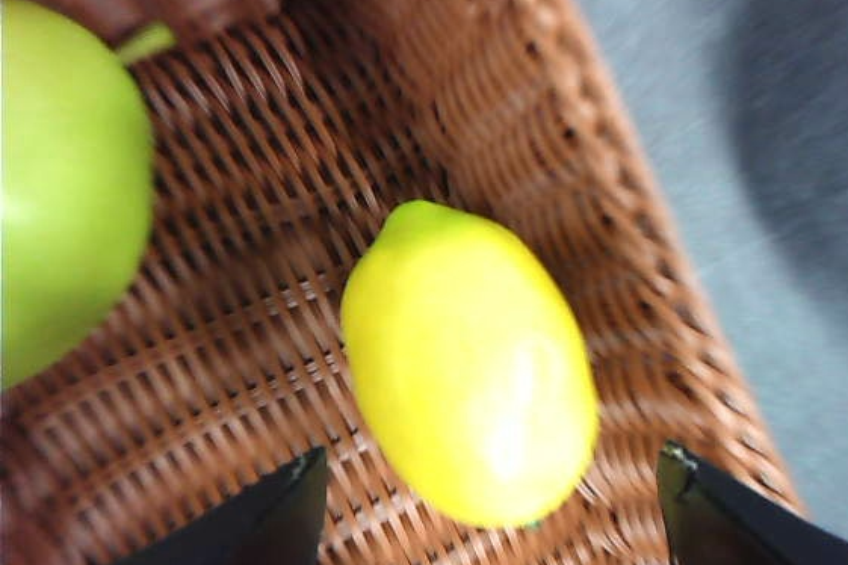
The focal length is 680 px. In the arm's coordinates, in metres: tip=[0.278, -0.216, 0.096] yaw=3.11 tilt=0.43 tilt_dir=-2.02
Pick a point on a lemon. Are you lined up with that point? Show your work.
Lemon: pixel (470, 366)
Going straight down, the gripper lands at: (481, 455)
Error right in the image ~ -0.002 m
Error up in the image ~ 0.020 m
Image right, in the arm's axes = (cos(yaw), sin(yaw)) = (cos(3.11), sin(3.11)) = (-1.000, 0.032)
Image up, in the arm's axes = (-sin(yaw), cos(yaw)) = (-0.032, -1.000)
Move = error right * image right + error up * image up = -0.002 * (-1.000, 0.032) + 0.020 * (-0.032, -1.000) = (0.001, -0.020) m
New position = tip + move = (0.278, -0.216) + (0.001, -0.020) = (0.279, -0.236) m
Length of the move = sqrt(0.001**2 + (-0.020)**2) = 0.02002 m
Lined up (within 0.02 m)? 0.02002 >= 0.02, so no
